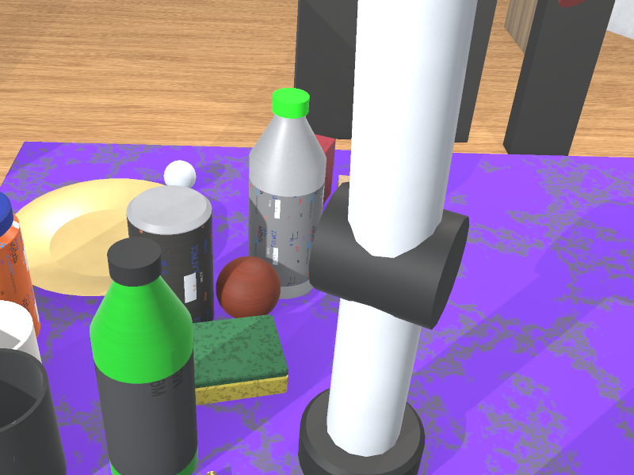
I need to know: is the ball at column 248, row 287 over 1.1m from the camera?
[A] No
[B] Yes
A
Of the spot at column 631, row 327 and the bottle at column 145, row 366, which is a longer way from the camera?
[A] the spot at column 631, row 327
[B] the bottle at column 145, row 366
A
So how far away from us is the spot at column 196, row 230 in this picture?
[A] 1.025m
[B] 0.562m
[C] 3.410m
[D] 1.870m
B
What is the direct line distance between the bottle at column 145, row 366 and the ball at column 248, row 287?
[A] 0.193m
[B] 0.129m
A
